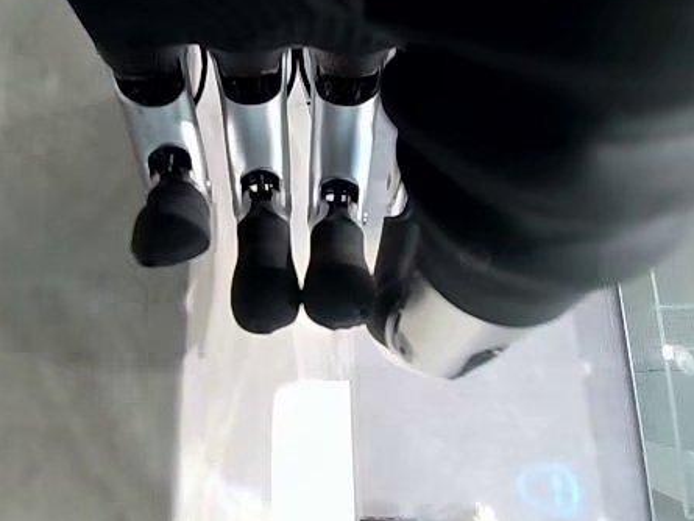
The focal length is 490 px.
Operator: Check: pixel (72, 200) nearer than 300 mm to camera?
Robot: Yes
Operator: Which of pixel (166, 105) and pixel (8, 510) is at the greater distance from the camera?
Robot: Pixel (8, 510)
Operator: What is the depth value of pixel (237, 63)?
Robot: Roughly 117 mm
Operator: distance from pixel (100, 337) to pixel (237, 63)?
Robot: Roughly 103 mm
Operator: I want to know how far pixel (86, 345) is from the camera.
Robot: Roughly 160 mm
